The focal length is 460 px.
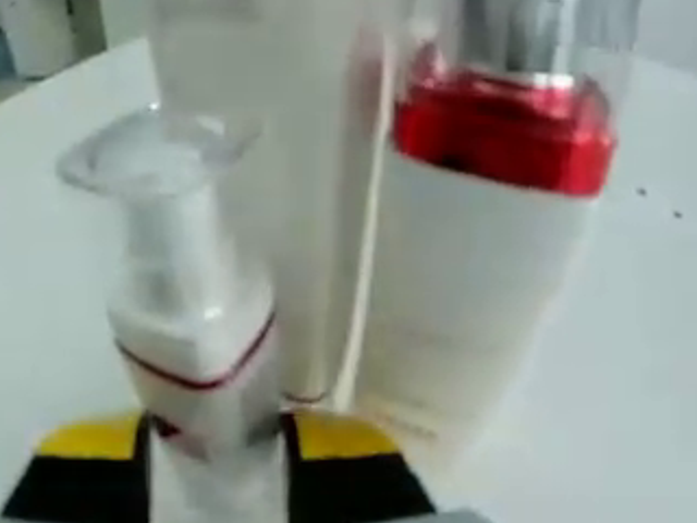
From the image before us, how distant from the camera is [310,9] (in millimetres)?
64

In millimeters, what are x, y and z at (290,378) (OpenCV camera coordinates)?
(-15, 32, 123)

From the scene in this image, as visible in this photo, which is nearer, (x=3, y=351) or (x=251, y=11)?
(x=251, y=11)

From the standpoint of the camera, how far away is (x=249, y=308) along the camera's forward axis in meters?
0.078

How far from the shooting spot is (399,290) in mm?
83

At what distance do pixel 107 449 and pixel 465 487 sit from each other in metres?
0.117

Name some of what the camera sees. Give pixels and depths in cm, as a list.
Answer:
- small white pump bottle (186,303): 7.1 cm
- tall white tube (251,42): 6.9 cm

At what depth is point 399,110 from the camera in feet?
0.222

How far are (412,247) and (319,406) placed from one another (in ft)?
0.246

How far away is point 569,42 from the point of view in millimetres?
57

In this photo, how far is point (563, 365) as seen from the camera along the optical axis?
0.596 feet

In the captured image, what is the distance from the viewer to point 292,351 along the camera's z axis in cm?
11.5

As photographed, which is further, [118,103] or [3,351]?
[118,103]

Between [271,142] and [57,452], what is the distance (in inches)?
2.88

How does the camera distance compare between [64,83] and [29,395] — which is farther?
[64,83]

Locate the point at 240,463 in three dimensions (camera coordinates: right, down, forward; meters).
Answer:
(-0.023, 0.050, 0.102)

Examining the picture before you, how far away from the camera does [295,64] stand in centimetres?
6.9

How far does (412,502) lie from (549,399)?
0.394ft
